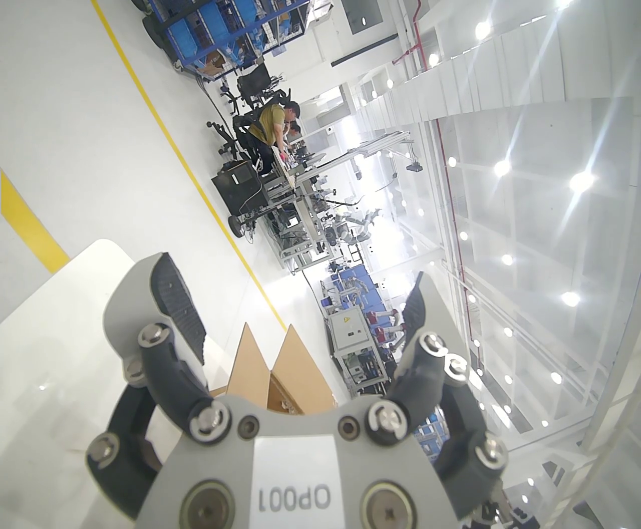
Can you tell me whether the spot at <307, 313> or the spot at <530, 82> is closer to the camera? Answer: The spot at <530, 82>
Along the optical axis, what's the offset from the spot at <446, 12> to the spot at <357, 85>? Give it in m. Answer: Approximately 2.43 meters
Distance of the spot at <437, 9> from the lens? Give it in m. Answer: Approximately 3.55 meters
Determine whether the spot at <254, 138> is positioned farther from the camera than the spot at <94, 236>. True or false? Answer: True
